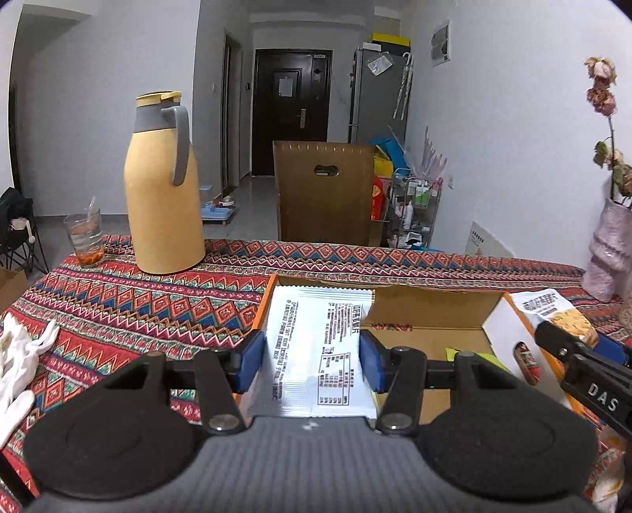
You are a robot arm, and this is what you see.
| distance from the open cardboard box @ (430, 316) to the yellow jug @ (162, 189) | 440mm |
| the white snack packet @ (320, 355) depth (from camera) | 140mm |
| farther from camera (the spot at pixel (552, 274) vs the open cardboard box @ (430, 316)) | the spot at pixel (552, 274) |
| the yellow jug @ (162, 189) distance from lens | 411mm |
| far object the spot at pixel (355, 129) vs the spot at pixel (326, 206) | the spot at pixel (355, 129) |
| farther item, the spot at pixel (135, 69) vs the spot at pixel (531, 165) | the spot at pixel (135, 69) |
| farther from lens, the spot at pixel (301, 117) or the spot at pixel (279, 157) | the spot at pixel (301, 117) |
